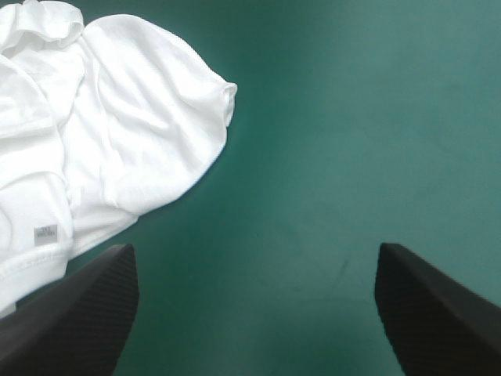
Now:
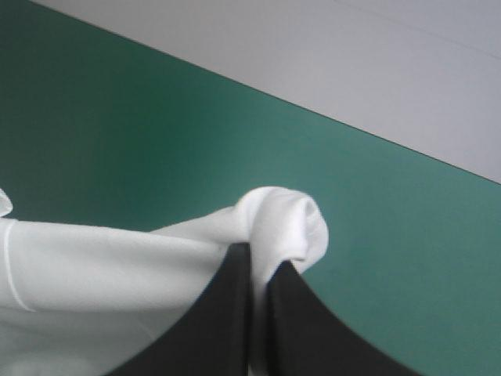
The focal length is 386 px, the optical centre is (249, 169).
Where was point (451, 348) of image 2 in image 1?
out of view
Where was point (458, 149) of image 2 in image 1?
out of view
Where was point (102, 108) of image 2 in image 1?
out of view
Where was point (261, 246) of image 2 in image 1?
moved
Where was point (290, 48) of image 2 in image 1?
out of view
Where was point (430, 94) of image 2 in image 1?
out of view
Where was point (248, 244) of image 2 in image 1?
moved
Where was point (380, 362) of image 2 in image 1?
on the gripper
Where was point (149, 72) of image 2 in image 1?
out of view
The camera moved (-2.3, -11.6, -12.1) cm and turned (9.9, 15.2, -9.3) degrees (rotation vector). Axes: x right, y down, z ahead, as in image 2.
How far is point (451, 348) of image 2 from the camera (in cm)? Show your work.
Same point in image 1: out of view, so can't triangulate
Depth by eye ≈ 44.2 cm
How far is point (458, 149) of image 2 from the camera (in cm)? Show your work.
Same point in image 1: out of view, so can't triangulate
Depth by eye ≈ 62.5 cm
